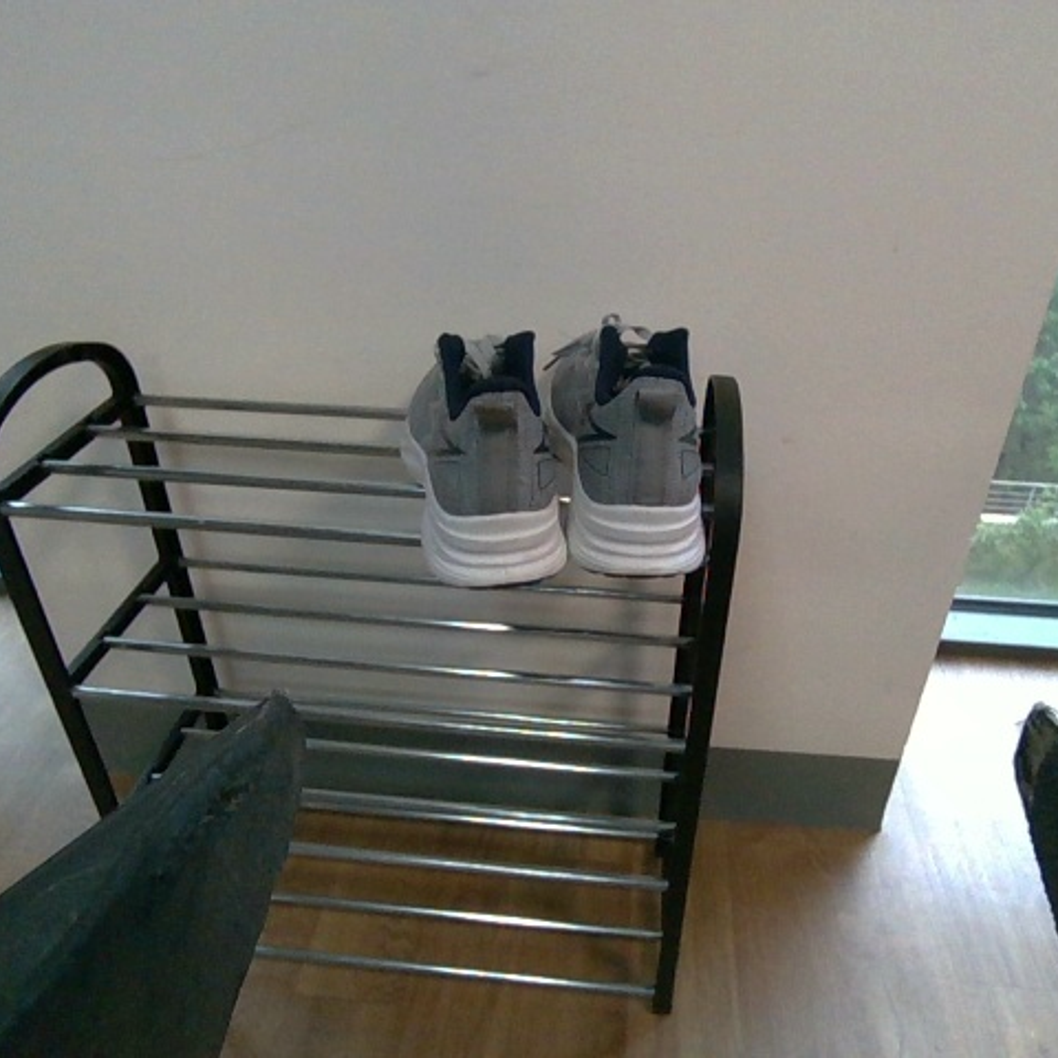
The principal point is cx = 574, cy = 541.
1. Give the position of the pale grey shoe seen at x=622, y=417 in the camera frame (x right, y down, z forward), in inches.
(1.0, -2.6, 18.4)
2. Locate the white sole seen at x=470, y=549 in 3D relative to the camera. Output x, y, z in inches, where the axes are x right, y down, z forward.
(-2.3, 0.2, 19.6)
